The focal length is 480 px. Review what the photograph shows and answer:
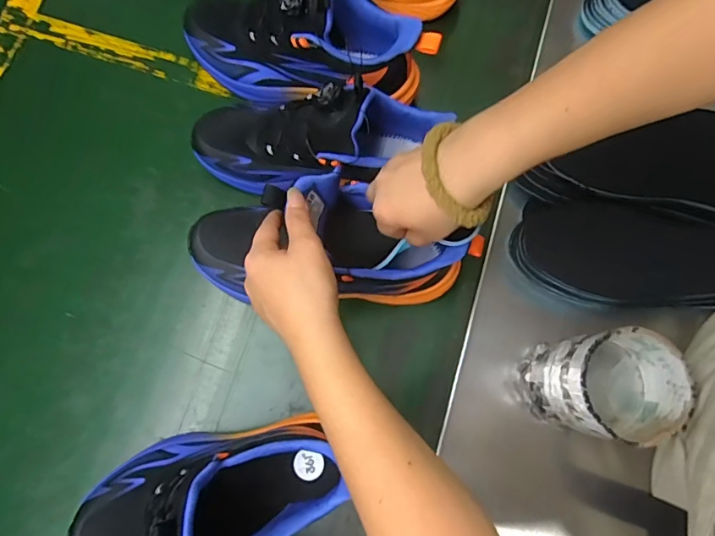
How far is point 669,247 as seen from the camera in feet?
1.475

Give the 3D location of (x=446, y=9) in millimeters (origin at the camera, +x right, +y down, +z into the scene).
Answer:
(103, -300, 560)

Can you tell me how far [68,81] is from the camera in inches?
21.58

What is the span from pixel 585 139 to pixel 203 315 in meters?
0.378

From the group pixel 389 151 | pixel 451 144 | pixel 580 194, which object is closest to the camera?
pixel 451 144

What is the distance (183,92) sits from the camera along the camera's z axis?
0.550 m

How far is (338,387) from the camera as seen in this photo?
0.284 meters

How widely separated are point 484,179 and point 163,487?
1.116 ft

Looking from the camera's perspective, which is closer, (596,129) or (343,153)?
(596,129)

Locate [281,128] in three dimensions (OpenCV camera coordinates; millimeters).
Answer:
(-72, -131, 455)

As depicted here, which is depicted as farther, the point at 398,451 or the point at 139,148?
the point at 139,148

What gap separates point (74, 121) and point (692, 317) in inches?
27.07

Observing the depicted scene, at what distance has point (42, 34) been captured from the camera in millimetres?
561

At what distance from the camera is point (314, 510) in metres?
0.369

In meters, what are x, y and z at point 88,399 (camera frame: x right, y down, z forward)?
(-0.264, 0.129, 0.473)

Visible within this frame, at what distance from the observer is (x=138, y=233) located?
1.678ft

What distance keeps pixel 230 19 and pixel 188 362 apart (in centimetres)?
35.2

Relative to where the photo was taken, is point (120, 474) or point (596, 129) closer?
point (596, 129)

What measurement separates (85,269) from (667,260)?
578mm

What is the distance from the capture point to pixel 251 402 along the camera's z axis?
0.473m

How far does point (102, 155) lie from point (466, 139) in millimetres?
420

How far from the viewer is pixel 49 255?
50.9 centimetres

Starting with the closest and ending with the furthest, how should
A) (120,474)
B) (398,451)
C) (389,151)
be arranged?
(398,451)
(120,474)
(389,151)
